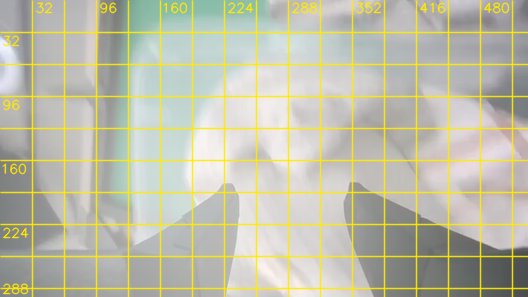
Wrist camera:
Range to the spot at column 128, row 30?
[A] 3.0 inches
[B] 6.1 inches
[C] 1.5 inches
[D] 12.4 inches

D

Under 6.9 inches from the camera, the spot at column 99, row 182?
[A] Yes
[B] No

B

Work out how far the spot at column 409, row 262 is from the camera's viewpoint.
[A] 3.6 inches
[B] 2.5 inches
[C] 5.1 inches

B

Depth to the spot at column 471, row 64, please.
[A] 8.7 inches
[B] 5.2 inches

A

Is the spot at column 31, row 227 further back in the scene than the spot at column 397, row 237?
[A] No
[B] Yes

B

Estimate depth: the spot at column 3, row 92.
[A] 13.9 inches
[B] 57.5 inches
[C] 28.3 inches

B

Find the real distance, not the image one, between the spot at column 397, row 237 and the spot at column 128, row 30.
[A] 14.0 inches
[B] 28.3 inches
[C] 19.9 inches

A

